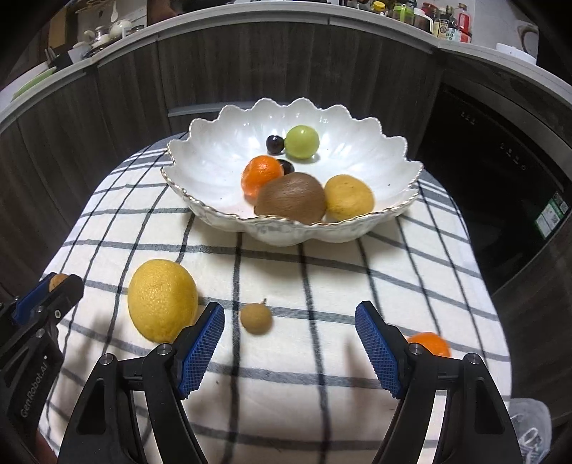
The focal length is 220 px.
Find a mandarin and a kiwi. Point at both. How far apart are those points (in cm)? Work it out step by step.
Mandarin: pixel (261, 173), depth ≈ 20.9 cm
Kiwi: pixel (291, 198), depth ≈ 17.5 cm
Offset across the image ≈ 4.4 cm
Depth offset = 20.9 - 17.5 = 3.4 cm
Distance = sqrt(offset across the image^2 + depth offset^2) = sqrt(4.4^2 + 3.4^2) = 5.6 cm
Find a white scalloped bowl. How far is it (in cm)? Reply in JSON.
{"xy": [215, 157], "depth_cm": 26.6}
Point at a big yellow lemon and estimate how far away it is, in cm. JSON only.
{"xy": [163, 300], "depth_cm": 11.9}
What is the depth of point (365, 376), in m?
0.137
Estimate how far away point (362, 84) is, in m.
0.557
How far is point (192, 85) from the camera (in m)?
0.583
